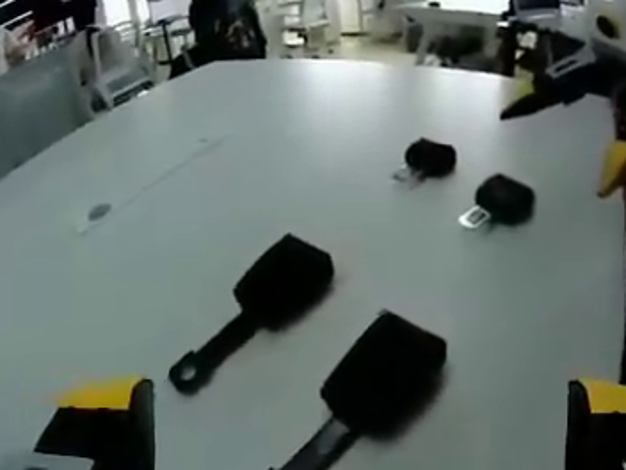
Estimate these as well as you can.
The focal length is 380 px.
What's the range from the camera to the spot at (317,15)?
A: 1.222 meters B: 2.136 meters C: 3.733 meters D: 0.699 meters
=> C
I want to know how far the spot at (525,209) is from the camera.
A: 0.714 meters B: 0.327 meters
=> B
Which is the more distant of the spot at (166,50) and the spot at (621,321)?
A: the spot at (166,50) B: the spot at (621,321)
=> A
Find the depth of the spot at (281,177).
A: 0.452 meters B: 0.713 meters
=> A
